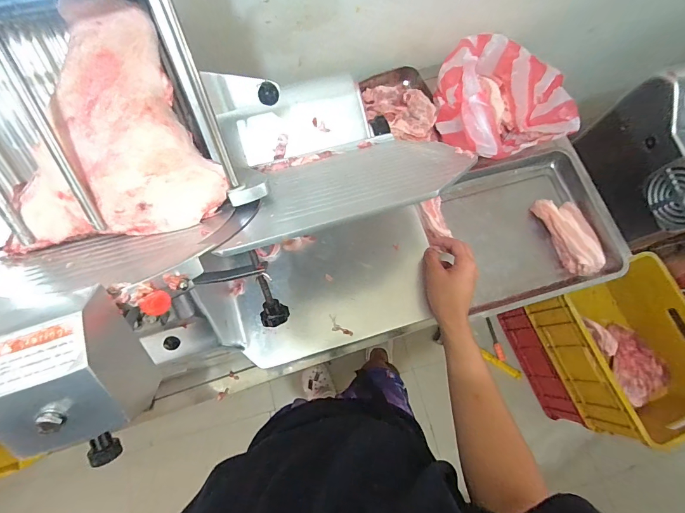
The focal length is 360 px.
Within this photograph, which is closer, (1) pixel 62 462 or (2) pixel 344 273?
(2) pixel 344 273

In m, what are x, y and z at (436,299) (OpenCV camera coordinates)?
(0.145, 0.068, 0.554)

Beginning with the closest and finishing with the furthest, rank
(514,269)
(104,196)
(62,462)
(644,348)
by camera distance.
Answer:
(104,196) < (514,269) < (644,348) < (62,462)

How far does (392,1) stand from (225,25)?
1.285ft

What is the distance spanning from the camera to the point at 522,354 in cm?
146.0

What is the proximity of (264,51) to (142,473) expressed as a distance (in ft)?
4.984

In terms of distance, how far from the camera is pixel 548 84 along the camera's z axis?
84.2cm

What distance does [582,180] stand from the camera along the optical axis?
87.5cm

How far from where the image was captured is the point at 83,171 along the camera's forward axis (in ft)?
1.247

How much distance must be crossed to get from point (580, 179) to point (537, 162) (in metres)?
0.112

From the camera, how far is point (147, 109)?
0.378m

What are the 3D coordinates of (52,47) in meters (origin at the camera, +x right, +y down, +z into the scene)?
(-0.320, -0.231, 0.394)

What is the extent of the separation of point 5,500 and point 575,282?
2.110 meters

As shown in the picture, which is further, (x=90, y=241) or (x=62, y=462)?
(x=62, y=462)

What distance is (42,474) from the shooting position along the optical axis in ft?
4.563

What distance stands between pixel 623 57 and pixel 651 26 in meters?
0.100

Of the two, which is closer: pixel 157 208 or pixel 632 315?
pixel 157 208

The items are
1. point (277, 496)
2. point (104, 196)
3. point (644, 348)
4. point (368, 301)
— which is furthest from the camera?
point (644, 348)

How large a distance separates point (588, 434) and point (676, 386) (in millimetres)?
340

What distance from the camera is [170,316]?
43.3 cm

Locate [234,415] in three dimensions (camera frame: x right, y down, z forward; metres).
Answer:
(-0.427, 0.631, 1.416)

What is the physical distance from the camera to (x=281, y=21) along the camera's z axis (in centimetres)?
76.6

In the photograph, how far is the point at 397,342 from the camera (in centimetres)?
149.7
